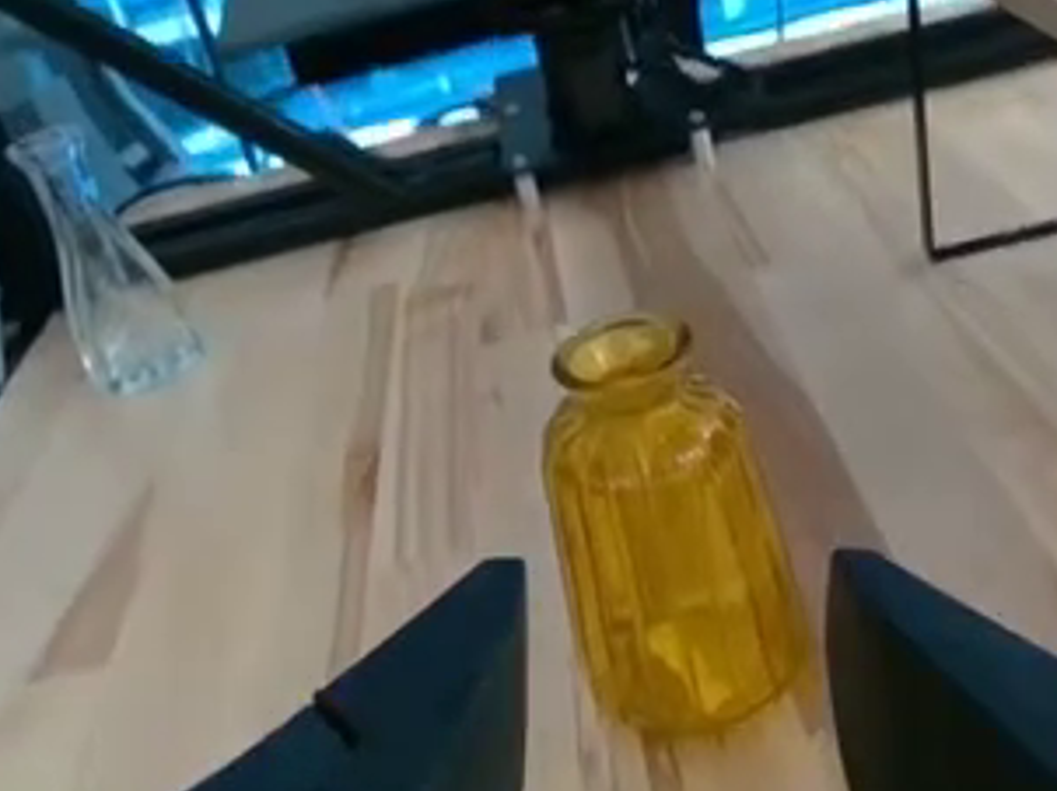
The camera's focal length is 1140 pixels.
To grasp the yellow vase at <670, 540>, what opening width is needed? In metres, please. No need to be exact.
about 0.06 m
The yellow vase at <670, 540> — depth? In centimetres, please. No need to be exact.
about 29 cm
